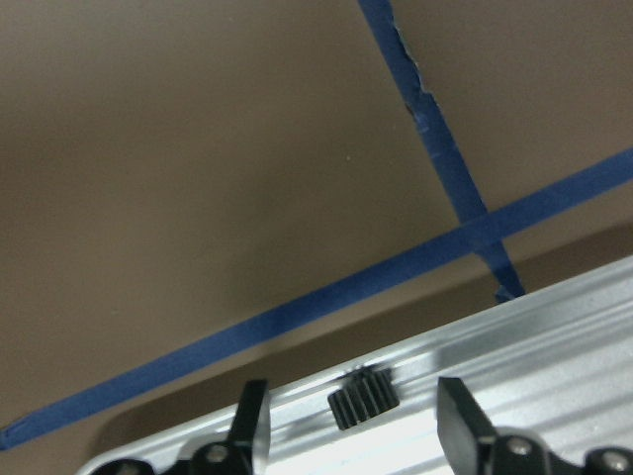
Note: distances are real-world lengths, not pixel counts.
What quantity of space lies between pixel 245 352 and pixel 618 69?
0.163m

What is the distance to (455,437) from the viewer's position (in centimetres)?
13.4

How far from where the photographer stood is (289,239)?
170 mm

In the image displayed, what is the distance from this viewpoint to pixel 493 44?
16.1 cm

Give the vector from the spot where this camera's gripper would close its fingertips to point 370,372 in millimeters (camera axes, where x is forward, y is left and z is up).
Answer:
(-9, -5, 13)

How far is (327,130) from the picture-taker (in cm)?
16.8

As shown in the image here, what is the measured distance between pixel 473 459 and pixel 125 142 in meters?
0.161

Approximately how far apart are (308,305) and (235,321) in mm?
28

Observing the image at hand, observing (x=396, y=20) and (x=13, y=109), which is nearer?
(x=396, y=20)

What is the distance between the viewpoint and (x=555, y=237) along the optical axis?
0.156 m

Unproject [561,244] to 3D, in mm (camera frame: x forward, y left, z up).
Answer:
(156, -82, -2)

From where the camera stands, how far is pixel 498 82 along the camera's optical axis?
0.160 m

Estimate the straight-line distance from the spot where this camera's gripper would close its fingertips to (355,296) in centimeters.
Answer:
3.7

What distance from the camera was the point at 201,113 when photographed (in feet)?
0.575

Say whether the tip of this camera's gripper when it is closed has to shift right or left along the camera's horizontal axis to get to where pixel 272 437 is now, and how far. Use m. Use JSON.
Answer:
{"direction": "left", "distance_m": 0.028}

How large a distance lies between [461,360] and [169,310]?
108 mm

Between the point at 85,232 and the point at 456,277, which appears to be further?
the point at 85,232

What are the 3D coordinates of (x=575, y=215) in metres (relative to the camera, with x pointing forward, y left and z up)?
(0.156, -0.087, 0.008)

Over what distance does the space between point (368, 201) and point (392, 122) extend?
0.030 meters

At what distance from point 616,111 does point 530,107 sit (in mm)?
28

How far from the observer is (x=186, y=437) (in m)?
0.166

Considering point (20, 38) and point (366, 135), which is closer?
point (366, 135)

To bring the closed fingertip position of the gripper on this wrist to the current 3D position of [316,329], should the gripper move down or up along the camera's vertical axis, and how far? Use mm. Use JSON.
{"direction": "up", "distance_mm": 24}

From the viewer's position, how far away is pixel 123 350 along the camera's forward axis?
0.178 meters

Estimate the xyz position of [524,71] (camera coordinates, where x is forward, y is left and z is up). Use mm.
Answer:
(159, -71, 57)
